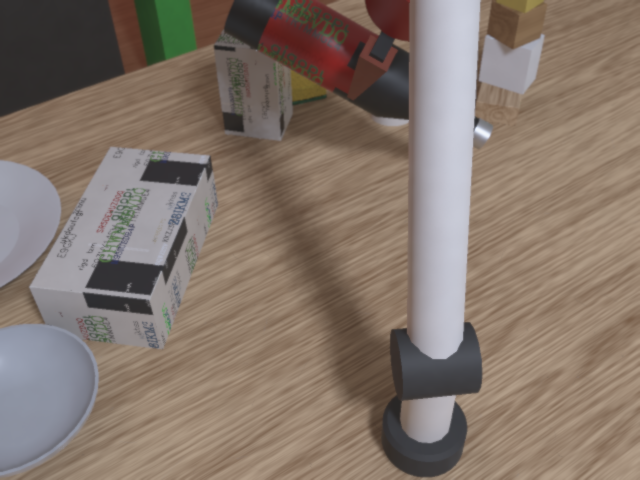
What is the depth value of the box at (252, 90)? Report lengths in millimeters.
932mm

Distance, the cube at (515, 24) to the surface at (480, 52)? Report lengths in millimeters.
200mm

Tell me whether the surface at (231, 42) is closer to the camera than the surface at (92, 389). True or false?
False

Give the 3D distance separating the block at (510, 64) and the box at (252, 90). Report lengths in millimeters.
339mm

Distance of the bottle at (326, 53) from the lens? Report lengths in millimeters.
764mm

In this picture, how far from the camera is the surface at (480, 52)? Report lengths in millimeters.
1125mm

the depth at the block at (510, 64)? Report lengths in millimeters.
977mm

